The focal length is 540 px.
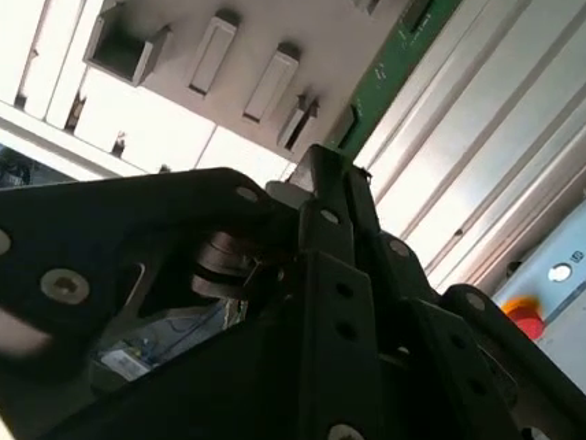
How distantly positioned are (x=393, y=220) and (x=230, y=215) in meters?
0.36

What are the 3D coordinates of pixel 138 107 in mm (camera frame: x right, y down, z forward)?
(-117, -85, 411)

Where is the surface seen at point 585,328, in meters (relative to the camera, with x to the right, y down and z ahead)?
(0.251, 0.093, 0.462)

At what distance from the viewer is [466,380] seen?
8.6cm

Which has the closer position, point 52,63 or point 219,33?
point 219,33

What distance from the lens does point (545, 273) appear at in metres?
0.43

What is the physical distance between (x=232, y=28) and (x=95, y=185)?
0.947 ft

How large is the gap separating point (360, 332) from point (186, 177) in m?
0.05

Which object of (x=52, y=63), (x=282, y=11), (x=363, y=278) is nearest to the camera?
(x=363, y=278)

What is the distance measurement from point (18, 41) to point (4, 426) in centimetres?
39.4

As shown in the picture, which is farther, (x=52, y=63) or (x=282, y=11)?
(x=52, y=63)

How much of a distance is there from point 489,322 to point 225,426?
72 mm

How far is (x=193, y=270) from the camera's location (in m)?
0.11

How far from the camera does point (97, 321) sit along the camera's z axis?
0.07m

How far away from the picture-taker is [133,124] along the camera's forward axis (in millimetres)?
418

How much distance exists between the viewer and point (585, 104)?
392 millimetres

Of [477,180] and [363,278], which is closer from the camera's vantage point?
[363,278]

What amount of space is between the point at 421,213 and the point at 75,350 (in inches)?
15.81

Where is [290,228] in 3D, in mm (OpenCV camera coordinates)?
(0, 2, 123)

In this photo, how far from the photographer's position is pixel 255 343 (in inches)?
3.34

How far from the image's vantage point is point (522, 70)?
0.38 metres

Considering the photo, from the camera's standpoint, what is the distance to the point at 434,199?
0.44m

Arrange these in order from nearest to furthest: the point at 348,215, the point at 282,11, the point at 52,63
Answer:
the point at 348,215 < the point at 282,11 < the point at 52,63
